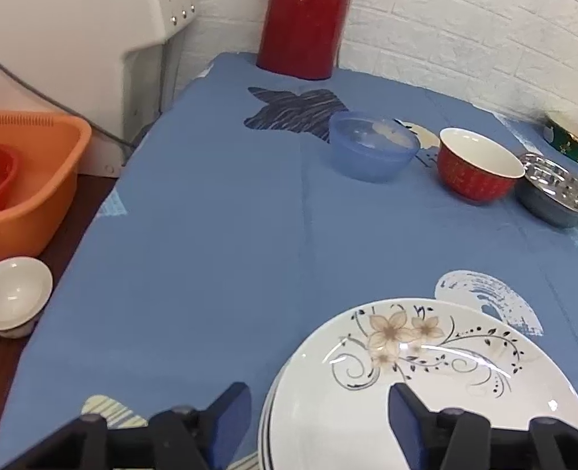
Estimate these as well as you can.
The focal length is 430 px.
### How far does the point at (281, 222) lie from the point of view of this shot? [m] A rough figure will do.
The distance between the lens and the point at (281, 222) is 0.36 metres.

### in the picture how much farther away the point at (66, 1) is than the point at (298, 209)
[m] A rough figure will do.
Relative to the point at (298, 209), the point at (66, 1) is further back by 0.11 metres.

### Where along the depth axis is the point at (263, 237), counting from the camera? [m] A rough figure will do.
Measured from the camera, the point at (263, 237) is 0.34 metres away.

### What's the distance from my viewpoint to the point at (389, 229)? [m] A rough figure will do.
The camera sees the point at (389, 229) at a depth of 0.38 metres.

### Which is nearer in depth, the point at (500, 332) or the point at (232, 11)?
Of the two, the point at (500, 332) and the point at (232, 11), the one nearest the camera is the point at (500, 332).

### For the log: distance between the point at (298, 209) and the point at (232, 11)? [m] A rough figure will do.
A string stretched from the point at (298, 209) to the point at (232, 11) would measure 0.54 metres.

